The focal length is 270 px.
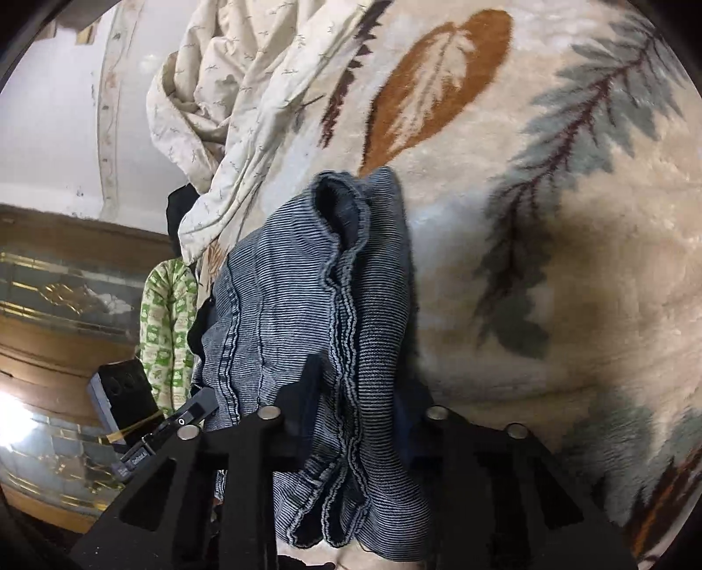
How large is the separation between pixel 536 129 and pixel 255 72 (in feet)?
1.285

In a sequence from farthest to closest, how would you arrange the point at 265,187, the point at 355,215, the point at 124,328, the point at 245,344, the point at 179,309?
the point at 124,328
the point at 179,309
the point at 265,187
the point at 245,344
the point at 355,215

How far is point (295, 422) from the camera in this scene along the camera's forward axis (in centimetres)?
7.7

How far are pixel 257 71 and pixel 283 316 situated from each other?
38.1 cm

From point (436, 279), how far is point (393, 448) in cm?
7.1

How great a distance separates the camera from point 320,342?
11.5 centimetres

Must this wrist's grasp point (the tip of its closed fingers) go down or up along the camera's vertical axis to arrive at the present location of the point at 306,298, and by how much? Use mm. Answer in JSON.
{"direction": "up", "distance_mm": 34}

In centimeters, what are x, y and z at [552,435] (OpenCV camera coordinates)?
(6.5, 4.6, 5.9)

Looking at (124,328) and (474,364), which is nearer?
(474,364)

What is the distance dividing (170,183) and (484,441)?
128.9 centimetres

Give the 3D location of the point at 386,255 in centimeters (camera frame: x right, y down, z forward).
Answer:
(1.6, -1.6, 11.3)

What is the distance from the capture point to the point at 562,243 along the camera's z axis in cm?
6.8

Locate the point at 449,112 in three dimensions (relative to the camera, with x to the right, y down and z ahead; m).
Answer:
(0.054, -0.097, 0.114)

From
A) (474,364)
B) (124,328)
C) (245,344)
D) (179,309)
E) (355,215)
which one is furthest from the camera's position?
(124,328)

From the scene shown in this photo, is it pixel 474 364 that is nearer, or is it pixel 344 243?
pixel 474 364

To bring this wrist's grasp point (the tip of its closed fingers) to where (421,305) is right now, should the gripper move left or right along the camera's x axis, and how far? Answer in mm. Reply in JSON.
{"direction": "right", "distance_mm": 30}

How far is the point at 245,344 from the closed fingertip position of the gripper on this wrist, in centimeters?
6.9

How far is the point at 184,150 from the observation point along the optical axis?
0.391 meters

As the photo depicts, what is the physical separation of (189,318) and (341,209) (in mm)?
593

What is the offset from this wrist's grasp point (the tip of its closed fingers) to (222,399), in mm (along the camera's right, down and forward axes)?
(-84, 33, 23)

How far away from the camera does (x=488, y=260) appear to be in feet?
0.303

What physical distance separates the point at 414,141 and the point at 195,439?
16.9 cm

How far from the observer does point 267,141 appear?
298mm

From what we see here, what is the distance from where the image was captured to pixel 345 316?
0.103m

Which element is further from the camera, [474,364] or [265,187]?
[265,187]

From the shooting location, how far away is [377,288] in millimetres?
107

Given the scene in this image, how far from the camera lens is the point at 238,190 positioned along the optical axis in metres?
0.390
